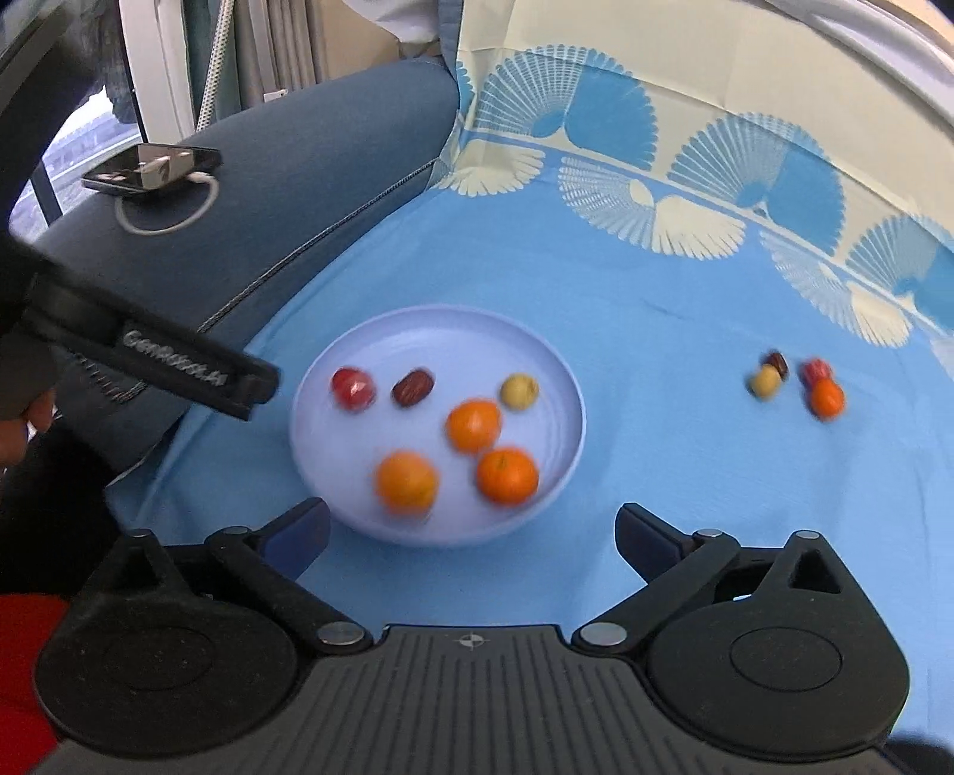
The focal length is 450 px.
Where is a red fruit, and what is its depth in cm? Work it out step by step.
Pixel: (352, 386)
Edge pixels: (342, 368), (365, 408)
Apparent size = √((365 - 342)² + (408 - 368)²) = 46 px
Physical size ≈ 3.4 cm
Depth = focal length × physical size / apparent size = 450 × 3.4 / 46 = 33.3 cm
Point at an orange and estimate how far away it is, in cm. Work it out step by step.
Pixel: (508, 477)
Edge pixels: (476, 476), (538, 476)
Apparent size = 538 - 476 = 62 px
Physical size ≈ 3.8 cm
Depth = focal length × physical size / apparent size = 450 × 3.8 / 62 = 27.6 cm
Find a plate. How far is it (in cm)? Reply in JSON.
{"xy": [471, 351], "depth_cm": 35.5}
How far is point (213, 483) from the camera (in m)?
0.27
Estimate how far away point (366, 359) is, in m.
0.34
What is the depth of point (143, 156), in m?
0.28
